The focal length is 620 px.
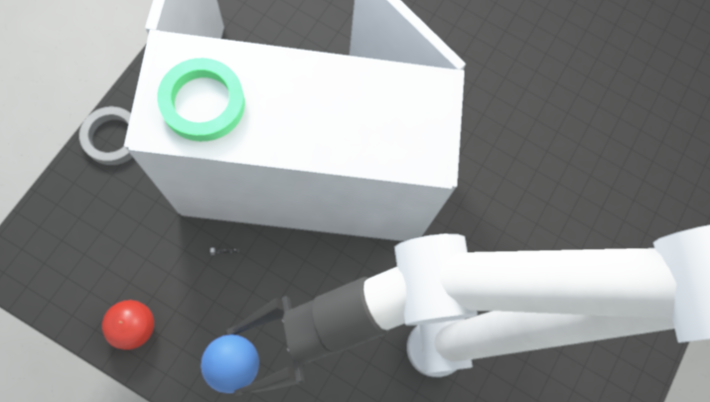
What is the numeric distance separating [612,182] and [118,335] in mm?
943

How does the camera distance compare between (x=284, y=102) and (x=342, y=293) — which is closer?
(x=342, y=293)

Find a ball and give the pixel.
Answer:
[229,363]

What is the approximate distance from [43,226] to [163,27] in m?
0.460

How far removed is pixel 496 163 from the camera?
121.0cm

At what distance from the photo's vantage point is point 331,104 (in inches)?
33.97

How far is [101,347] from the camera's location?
1071mm

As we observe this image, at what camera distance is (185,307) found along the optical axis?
1098 mm

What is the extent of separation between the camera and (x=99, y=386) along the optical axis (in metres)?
1.661

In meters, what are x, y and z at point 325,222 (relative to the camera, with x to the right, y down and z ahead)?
(-0.052, 0.038, 1.087)

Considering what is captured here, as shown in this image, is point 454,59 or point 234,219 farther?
point 234,219

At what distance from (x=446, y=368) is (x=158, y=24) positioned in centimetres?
66.3

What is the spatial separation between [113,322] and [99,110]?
1.319ft

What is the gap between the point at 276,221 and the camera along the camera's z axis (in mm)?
1117

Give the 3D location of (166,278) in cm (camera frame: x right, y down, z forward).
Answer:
(-33.4, 13.7, 111.1)

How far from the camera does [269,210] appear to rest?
3.445 feet

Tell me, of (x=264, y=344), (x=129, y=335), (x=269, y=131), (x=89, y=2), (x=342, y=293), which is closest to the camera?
(x=342, y=293)

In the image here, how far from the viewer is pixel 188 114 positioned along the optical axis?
2.777 feet
